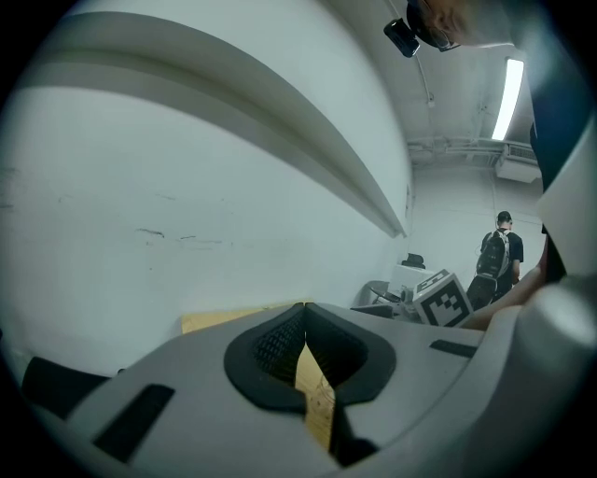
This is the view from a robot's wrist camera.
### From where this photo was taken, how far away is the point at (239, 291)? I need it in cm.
46.3 cm.

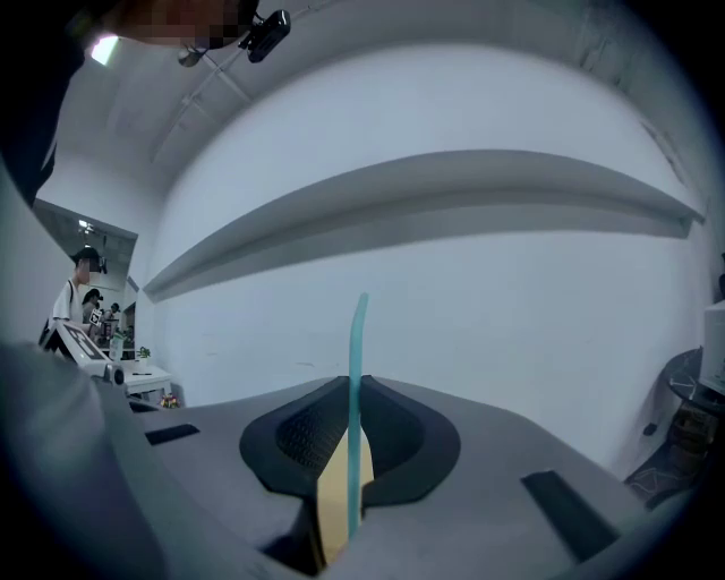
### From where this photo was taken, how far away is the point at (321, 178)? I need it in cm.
39.7 cm.

